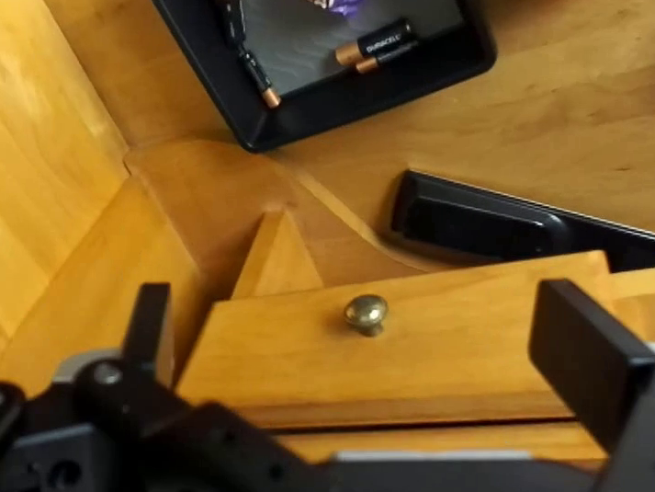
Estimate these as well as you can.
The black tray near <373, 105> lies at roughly 42 cm from the camera.
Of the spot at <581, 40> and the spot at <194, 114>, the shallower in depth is the spot at <581, 40>.
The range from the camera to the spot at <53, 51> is 46 cm.
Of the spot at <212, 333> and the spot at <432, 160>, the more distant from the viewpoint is the spot at <432, 160>.
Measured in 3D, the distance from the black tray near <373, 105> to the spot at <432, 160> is 9 cm.
